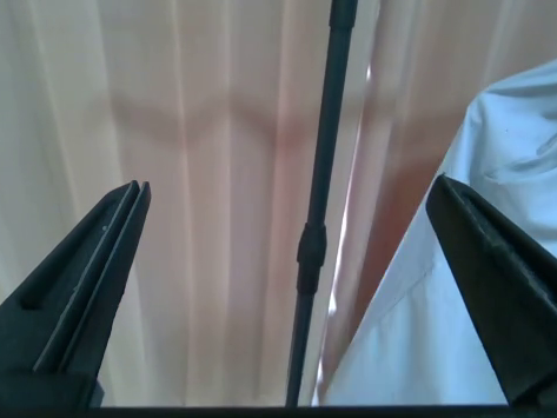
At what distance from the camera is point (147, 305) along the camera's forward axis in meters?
0.743

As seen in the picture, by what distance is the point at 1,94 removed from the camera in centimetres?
50.9

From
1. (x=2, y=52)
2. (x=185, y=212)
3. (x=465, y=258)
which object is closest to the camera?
(x=465, y=258)

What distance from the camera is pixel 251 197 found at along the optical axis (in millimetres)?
649

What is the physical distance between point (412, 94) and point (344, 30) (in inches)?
13.51

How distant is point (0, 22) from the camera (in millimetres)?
467

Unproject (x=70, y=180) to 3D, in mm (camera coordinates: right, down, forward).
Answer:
(-329, -45, 585)

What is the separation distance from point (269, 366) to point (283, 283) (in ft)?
0.844

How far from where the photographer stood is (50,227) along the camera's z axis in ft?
2.060

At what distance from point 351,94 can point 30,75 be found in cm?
45.2

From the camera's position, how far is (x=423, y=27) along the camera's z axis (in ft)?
1.773

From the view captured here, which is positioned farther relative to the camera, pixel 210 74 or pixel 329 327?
pixel 329 327

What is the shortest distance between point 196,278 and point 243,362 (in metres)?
0.267

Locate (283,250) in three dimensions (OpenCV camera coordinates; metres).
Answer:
(0.009, 0.076, 0.713)

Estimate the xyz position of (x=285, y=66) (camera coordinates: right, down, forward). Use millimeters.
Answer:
(10, -205, 550)

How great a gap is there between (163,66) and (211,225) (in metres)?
0.271

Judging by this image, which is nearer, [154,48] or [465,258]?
[465,258]

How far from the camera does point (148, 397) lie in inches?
35.02

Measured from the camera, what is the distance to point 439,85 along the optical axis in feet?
1.918

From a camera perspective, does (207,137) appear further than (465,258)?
Yes

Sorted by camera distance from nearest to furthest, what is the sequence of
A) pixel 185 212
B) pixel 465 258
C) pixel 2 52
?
pixel 465 258
pixel 2 52
pixel 185 212

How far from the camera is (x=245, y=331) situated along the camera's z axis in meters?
0.814

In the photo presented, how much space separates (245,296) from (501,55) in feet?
1.935
